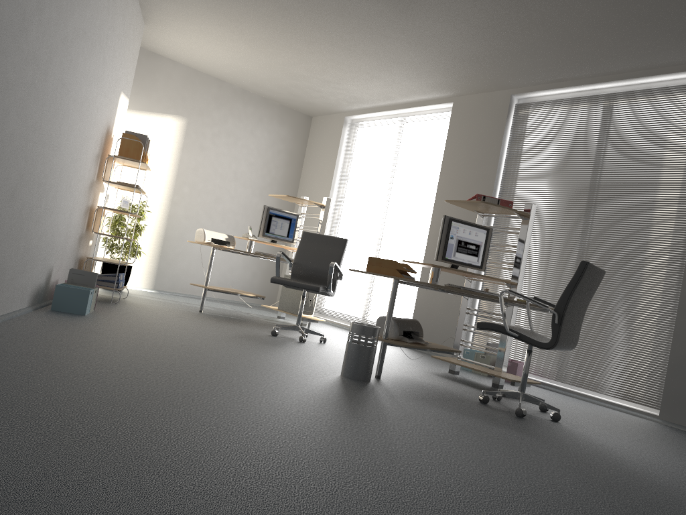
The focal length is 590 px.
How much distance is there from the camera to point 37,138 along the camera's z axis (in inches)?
144

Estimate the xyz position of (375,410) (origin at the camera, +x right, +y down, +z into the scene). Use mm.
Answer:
(172, 808, 3149)

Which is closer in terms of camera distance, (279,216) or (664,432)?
(664,432)

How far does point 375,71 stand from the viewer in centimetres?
666

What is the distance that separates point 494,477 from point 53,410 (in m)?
1.66

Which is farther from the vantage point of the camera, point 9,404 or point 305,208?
point 305,208

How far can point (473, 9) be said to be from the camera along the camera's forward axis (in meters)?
4.83

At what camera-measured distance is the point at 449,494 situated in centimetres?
202

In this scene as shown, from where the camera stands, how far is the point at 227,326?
18.2 feet

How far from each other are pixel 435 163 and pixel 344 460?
213 inches

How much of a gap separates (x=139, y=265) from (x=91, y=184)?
2.31 metres

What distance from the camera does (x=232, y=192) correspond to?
8402 millimetres

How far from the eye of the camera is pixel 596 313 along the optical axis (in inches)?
211

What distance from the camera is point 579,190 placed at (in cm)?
568

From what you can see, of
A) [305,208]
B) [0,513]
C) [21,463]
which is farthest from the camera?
[305,208]

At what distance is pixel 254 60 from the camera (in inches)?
279

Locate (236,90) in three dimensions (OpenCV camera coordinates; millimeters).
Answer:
(-1481, -2331, 8286)

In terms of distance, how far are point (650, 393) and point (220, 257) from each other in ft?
18.4

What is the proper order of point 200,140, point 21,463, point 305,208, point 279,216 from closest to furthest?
point 21,463, point 279,216, point 305,208, point 200,140

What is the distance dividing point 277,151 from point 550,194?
4.30 metres

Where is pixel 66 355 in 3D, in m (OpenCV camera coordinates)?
(-1.41, 0.50, 3.03)

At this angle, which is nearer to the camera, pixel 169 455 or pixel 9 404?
pixel 169 455

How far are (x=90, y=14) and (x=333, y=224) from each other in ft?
15.6
